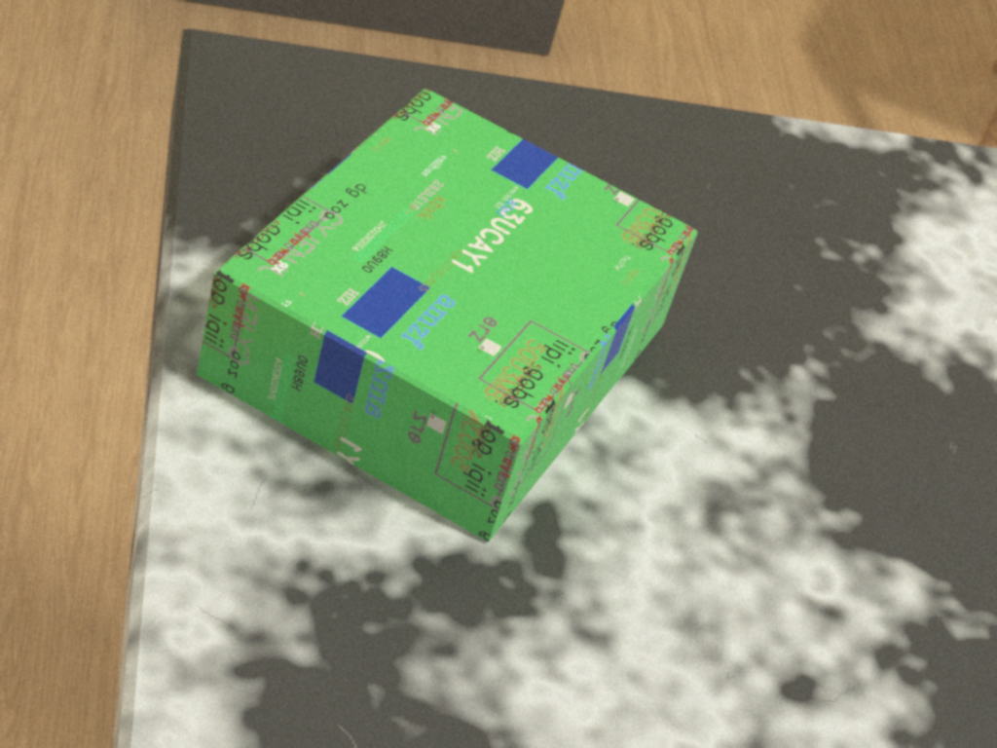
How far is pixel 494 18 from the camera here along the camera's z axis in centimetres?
211.2

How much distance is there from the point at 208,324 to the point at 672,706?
0.12 metres

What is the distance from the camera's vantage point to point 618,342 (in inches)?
16.32

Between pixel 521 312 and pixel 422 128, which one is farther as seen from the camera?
pixel 422 128

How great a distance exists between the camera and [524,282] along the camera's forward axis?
40.8cm

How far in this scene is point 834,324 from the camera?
0.47m

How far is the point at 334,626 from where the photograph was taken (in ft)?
1.23

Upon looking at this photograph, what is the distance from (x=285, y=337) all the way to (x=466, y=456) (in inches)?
1.66

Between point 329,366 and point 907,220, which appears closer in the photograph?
point 329,366

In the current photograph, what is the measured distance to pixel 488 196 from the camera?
426 mm

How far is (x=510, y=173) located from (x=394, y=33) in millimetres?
1722

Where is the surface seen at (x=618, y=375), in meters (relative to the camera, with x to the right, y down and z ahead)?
(0.026, 0.000, 0.434)

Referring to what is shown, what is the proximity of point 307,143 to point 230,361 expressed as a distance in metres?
0.09

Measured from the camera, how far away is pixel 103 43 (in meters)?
2.00

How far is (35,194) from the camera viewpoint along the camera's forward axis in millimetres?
1823

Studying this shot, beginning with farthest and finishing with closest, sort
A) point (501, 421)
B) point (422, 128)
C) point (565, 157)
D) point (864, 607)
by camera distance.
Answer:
point (565, 157) > point (422, 128) > point (864, 607) > point (501, 421)

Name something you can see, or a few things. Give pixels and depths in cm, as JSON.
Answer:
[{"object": "box", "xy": [444, 309], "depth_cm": 39.7}]

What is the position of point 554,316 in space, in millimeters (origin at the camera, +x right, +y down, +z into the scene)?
(11, -11, 403)
